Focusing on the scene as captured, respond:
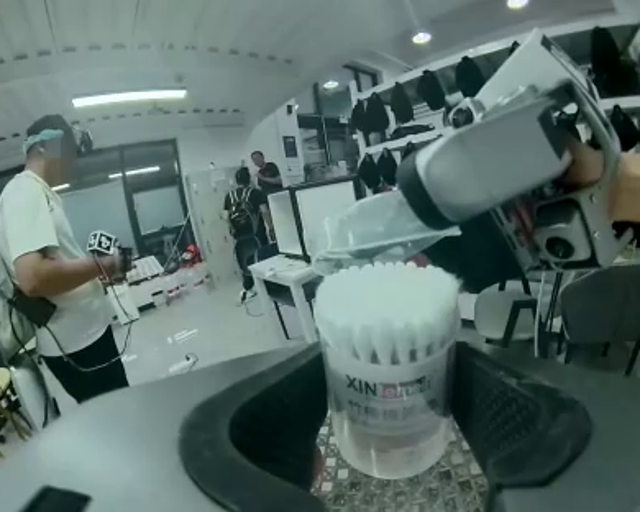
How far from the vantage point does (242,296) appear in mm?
3443

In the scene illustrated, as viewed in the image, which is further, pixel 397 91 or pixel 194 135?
pixel 194 135

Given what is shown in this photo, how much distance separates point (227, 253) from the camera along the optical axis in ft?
13.573

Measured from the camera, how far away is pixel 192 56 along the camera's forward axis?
6.919ft

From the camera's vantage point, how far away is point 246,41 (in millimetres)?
2129

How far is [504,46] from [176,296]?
15.977ft

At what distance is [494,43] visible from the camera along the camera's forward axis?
0.830m

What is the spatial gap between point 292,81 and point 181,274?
3420 mm

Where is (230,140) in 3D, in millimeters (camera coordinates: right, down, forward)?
(-1744, -2091, 4366)

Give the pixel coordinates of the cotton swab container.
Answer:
[381,366]

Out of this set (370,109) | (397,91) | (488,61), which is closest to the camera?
(488,61)

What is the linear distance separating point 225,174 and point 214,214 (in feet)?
2.145

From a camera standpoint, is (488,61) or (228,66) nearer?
(488,61)

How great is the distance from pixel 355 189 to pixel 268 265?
2.797ft

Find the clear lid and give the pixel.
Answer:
(381, 232)

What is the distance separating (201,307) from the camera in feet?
11.213

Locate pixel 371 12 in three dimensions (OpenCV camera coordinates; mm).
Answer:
(359, -2353, 1704)

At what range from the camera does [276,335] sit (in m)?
2.169

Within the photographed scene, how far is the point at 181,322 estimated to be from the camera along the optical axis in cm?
308.1
